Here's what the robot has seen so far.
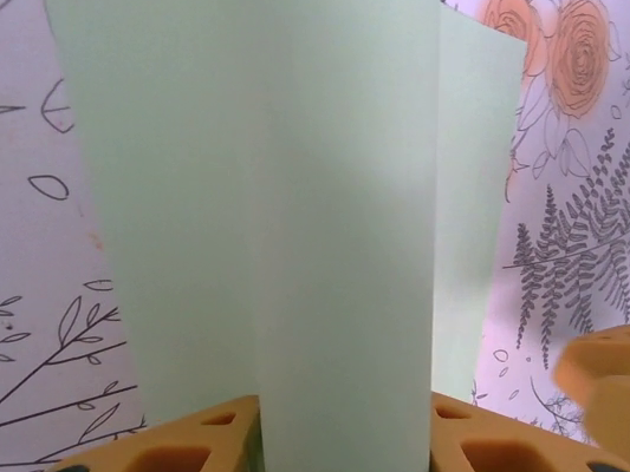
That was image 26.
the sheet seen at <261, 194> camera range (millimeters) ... 57
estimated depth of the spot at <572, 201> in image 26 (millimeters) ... 175
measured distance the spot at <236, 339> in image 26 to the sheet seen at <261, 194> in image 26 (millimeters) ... 57
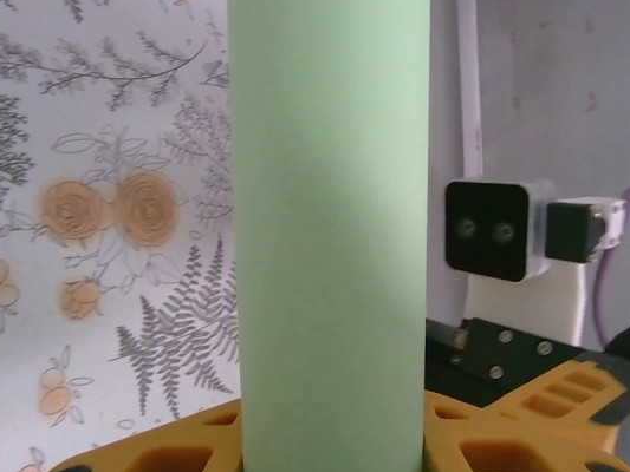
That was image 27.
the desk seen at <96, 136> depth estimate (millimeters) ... 220
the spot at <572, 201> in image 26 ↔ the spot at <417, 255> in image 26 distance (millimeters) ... 144
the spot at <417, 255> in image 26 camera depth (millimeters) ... 60
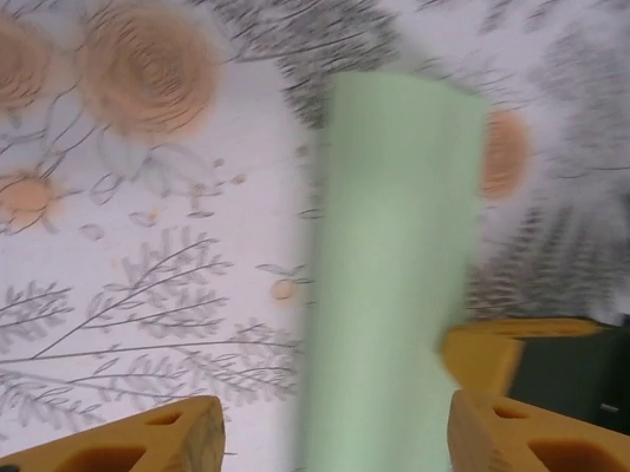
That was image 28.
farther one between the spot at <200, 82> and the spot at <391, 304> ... spot at <391, 304>
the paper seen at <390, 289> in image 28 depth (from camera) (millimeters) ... 196
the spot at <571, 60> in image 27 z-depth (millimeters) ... 611
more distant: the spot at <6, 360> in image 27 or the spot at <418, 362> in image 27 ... spot at <6, 360> in image 27
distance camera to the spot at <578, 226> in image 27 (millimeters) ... 170
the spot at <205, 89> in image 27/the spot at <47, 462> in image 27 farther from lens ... spot at <205, 89> in image 27
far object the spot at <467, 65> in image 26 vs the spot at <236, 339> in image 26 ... spot at <467, 65> in image 26
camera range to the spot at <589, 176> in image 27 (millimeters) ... 610
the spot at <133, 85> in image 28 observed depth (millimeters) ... 147
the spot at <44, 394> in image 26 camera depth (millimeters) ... 85
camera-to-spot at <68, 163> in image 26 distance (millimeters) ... 80
